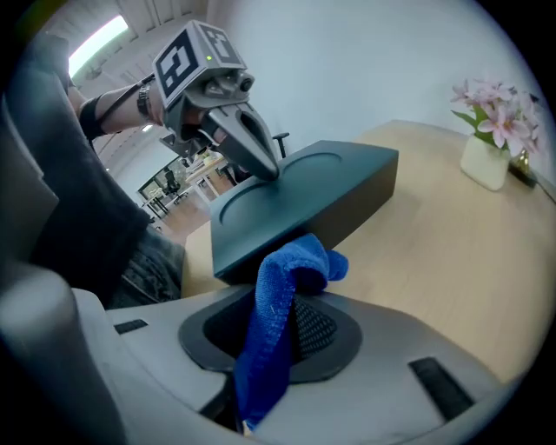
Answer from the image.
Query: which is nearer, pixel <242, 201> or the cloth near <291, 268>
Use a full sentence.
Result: From the camera's viewpoint, the closer of pixel <242, 201> and the cloth near <291, 268> is the cloth near <291, 268>.
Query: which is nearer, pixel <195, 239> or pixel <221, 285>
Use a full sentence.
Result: From the camera's viewpoint, the closer of pixel <195, 239> and pixel <221, 285> is pixel <221, 285>.
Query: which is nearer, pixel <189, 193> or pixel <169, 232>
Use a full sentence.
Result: From the camera's viewpoint, the closer of pixel <189, 193> and pixel <169, 232> is pixel <169, 232>.
